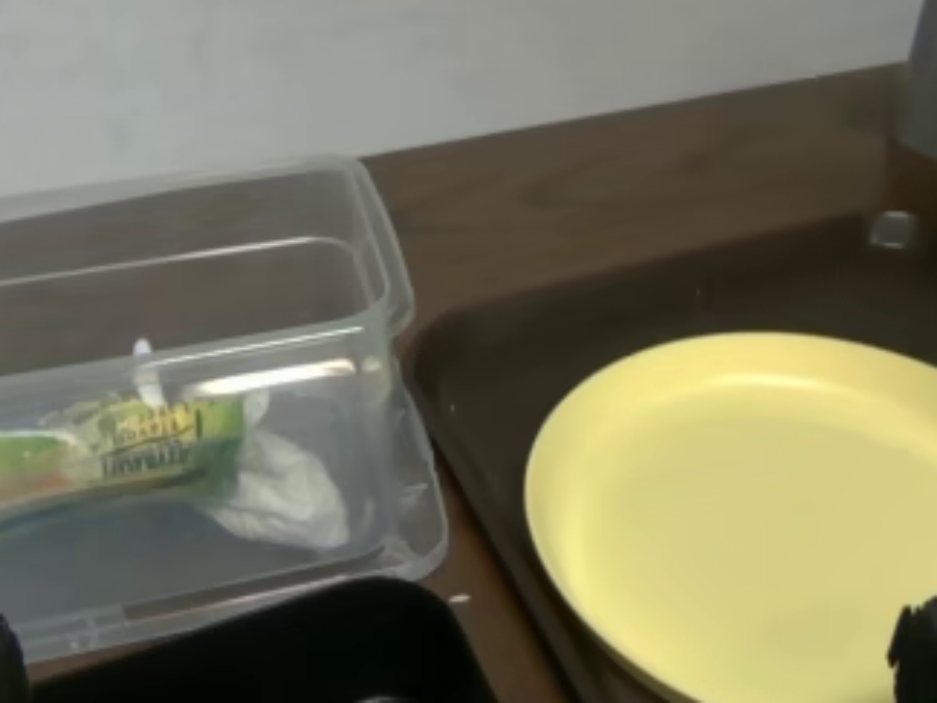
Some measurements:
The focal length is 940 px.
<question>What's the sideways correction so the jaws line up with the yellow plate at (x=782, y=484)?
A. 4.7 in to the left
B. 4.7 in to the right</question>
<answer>B</answer>
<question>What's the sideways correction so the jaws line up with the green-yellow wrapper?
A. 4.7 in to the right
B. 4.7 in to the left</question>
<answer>B</answer>
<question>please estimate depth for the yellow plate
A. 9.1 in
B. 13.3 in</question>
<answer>B</answer>
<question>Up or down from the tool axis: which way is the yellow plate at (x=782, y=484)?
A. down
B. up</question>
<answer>A</answer>
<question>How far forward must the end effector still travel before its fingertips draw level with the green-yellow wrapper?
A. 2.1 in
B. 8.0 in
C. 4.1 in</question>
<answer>B</answer>
